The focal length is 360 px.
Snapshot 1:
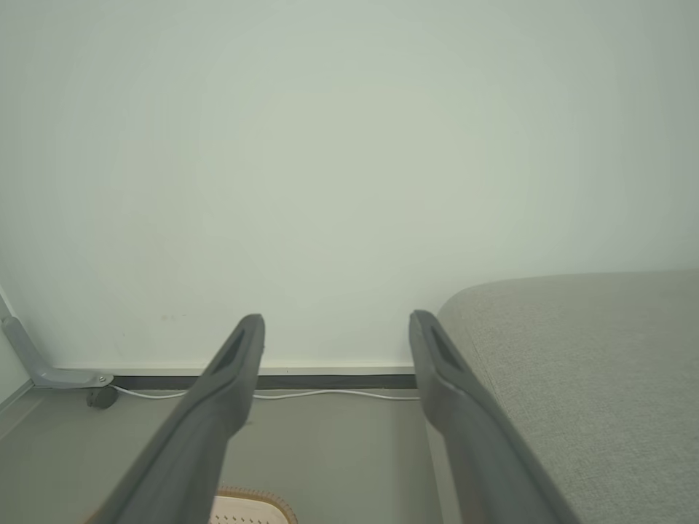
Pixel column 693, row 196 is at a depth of 0.647 m.
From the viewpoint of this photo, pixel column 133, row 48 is 0.586 m away.
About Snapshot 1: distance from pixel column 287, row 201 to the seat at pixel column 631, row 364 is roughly 0.561 m
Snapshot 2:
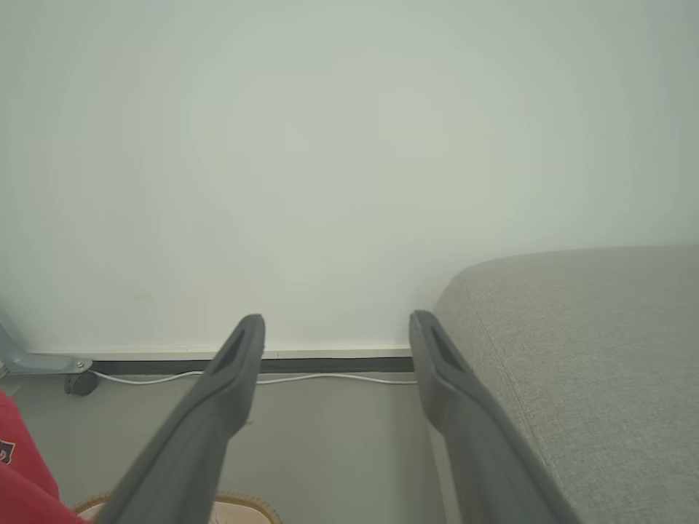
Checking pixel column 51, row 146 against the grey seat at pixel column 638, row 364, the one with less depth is the grey seat at pixel column 638, row 364.
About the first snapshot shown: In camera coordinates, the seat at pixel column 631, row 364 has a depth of 0.339 m.
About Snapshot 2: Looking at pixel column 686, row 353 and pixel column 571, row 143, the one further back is pixel column 571, row 143.
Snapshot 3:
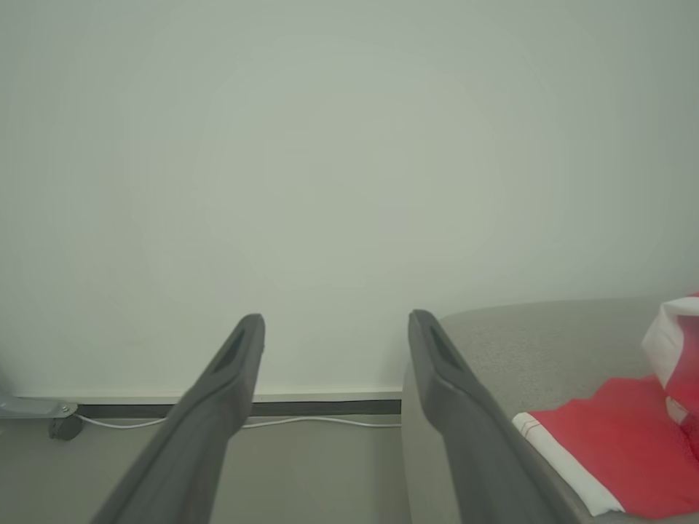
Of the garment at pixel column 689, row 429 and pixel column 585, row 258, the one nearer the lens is the garment at pixel column 689, row 429.
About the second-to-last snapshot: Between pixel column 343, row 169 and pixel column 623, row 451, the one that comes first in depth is pixel column 623, row 451.
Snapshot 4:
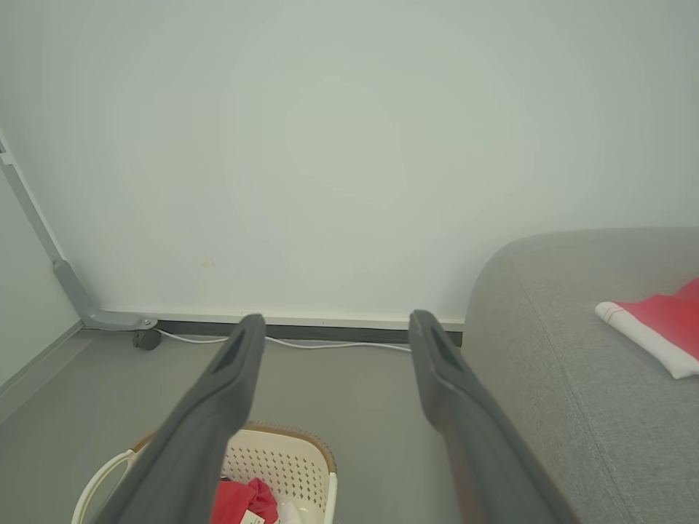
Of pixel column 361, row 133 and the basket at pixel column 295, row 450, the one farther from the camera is pixel column 361, row 133.
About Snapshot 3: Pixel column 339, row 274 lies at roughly 0.669 m from the camera.
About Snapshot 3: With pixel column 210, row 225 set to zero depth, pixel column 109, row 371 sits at 0.145 m.
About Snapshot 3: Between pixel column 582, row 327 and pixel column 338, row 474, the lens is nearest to pixel column 582, row 327.
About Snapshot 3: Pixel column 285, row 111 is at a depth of 0.556 m.
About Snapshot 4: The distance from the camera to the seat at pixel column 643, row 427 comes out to 0.243 m.
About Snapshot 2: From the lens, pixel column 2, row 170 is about 0.613 m away.
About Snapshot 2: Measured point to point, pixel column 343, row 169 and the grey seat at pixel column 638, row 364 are 0.465 m apart.
